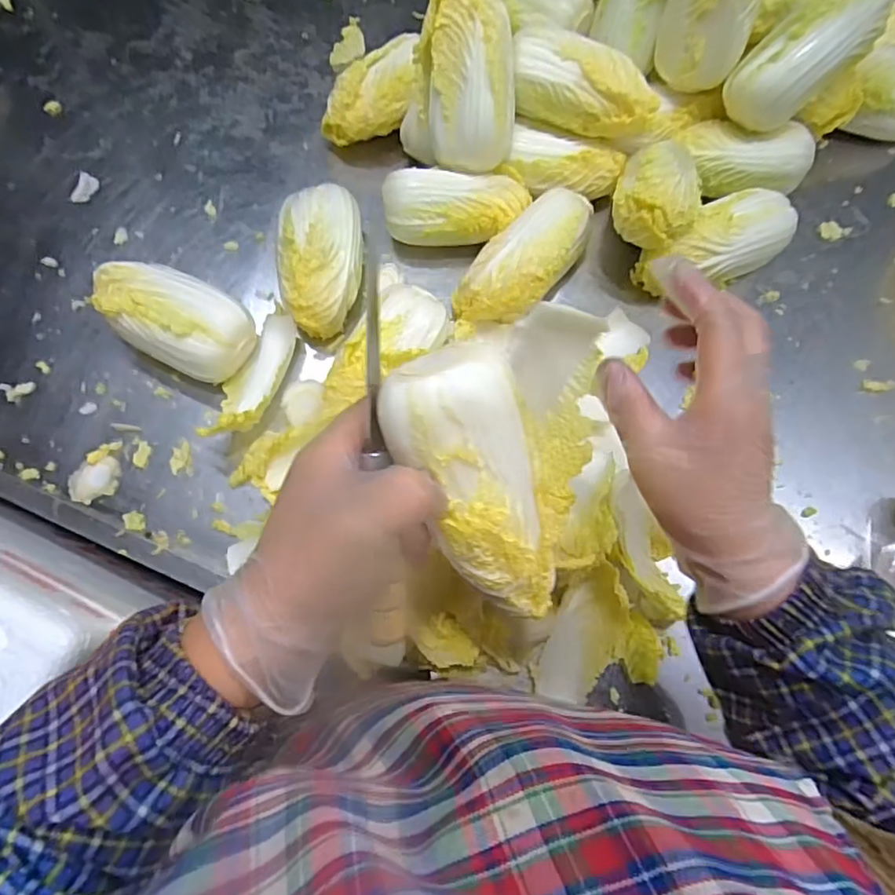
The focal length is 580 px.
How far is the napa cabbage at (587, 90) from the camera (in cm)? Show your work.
Edges: (514, 57), (660, 108)
True span ~ 14.1 cm
Span in pixels = sqrt((660 - 514)**2 + (108 - 57)**2) = 155 px
Depth = focal length * true span / span in pixels = 580 * 14.1 / 155 = 52.8 cm
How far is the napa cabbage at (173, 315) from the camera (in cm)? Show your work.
Edges: (93, 273), (249, 358)
True span ~ 15.9 cm
Span in pixels = sqrt((249 - 93)**2 + (358 - 273)**2) = 178 px
Depth = focal length * true span / span in pixels = 580 * 15.9 / 178 = 51.8 cm
